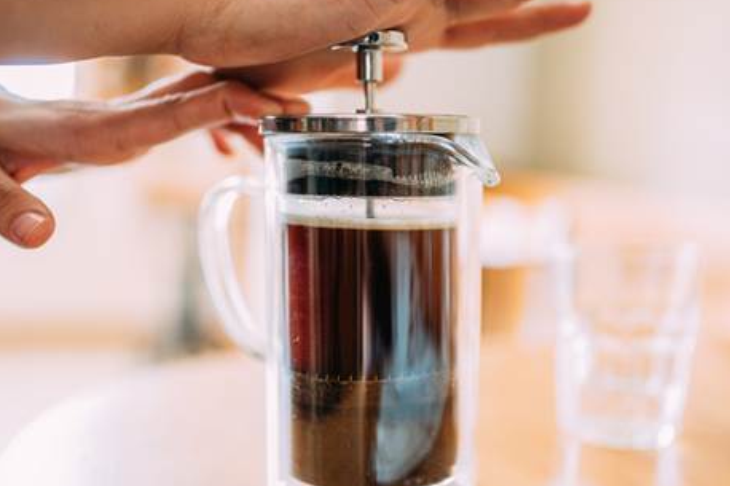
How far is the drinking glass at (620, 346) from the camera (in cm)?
81.0
